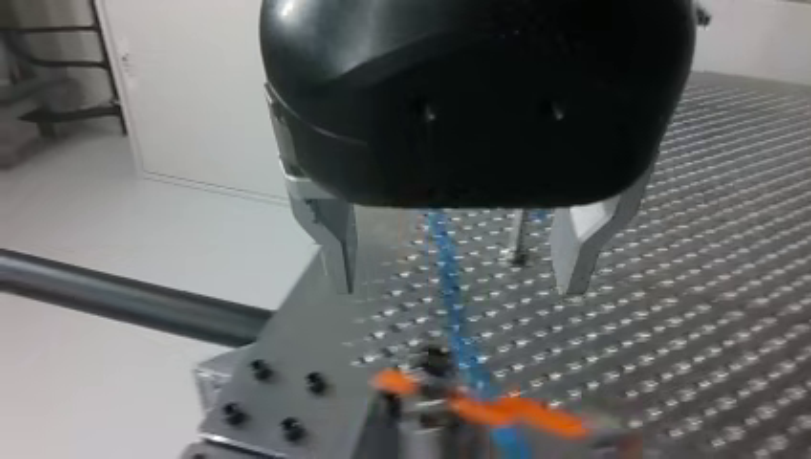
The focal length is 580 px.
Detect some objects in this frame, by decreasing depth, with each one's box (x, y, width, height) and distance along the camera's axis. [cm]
- black metal rack: [0, 0, 126, 136], 185.4 cm
- black metal pipe: [21, 105, 100, 17], 184.7 cm
- black metal pipe: [2, 25, 96, 9], 177.0 cm
- black metal pipe: [88, 0, 40, 136], 174.8 cm
- black metal pipe: [4, 31, 105, 40], 171.6 cm
- metal post: [505, 210, 25, 56], 40.5 cm
- black metal pipe: [0, 251, 272, 95], 40.1 cm
- blue rope: [427, 210, 103, 249], 32.6 cm

